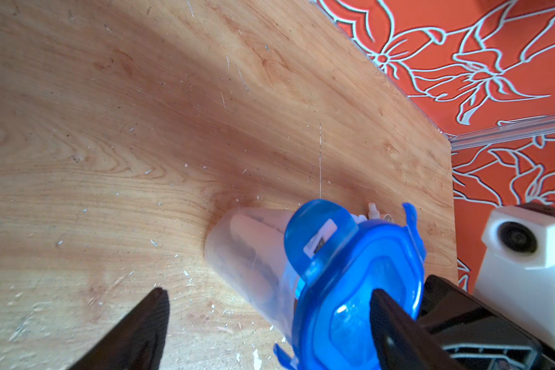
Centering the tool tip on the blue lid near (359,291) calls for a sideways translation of 0.04 m to the right.
